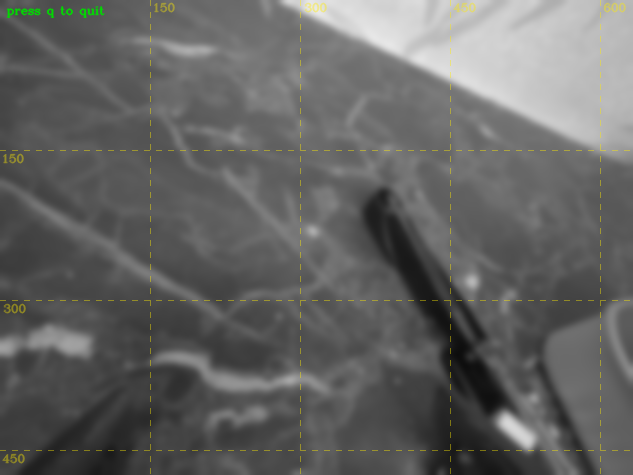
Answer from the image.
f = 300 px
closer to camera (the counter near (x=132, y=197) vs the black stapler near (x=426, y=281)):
the counter
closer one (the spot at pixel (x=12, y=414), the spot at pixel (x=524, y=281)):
the spot at pixel (x=12, y=414)
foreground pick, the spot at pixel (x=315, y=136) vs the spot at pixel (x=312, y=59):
the spot at pixel (x=315, y=136)
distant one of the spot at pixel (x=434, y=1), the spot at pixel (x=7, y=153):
the spot at pixel (x=434, y=1)
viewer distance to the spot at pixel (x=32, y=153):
7.3 inches
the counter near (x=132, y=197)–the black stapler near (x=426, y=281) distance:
9.3 inches
